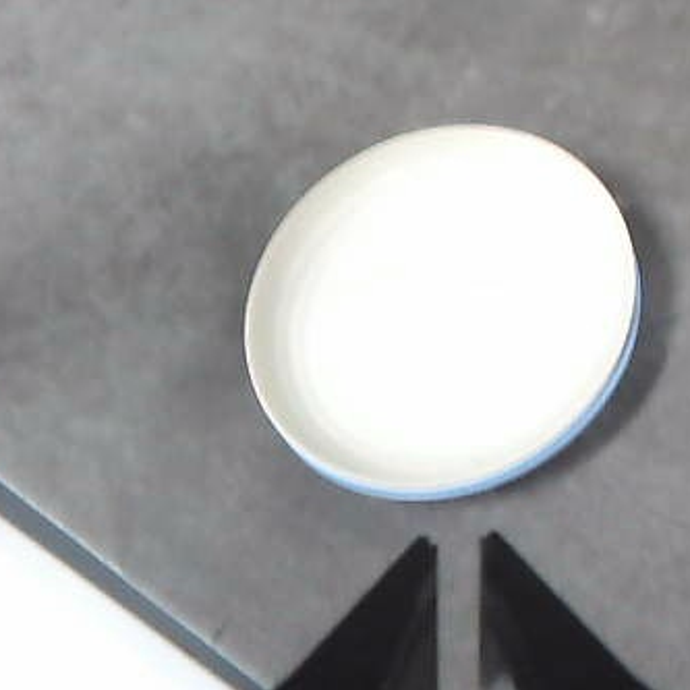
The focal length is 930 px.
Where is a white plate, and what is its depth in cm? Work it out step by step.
Location: (444, 305)
Opposite edges: (275, 424), (612, 200)
Size in the image = √((612 − 275)² + (424 − 200)²) = 405 px
True size ≈ 20.1 cm
Distance from the camera = focal length × true size / size in the image = 930 × 20.1 / 405 = 46.2 cm
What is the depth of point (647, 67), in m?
0.54
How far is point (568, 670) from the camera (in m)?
0.09
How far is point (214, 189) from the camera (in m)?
0.60
